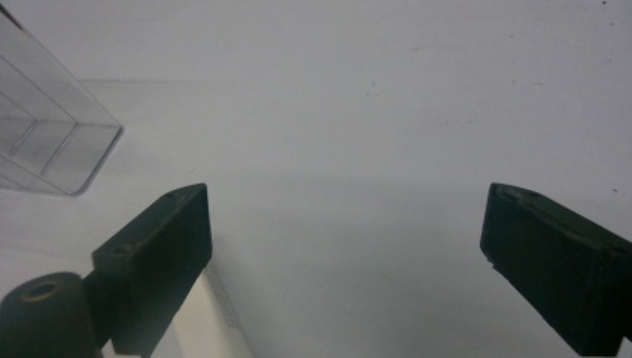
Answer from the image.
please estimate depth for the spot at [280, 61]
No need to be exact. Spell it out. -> Two hundred thirty-eight millimetres
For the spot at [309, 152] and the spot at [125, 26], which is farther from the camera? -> The spot at [125, 26]
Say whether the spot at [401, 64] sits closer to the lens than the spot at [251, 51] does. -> Yep
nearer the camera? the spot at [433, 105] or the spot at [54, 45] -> The spot at [433, 105]
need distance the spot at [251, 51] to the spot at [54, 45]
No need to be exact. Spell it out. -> Two hundred fourteen millimetres
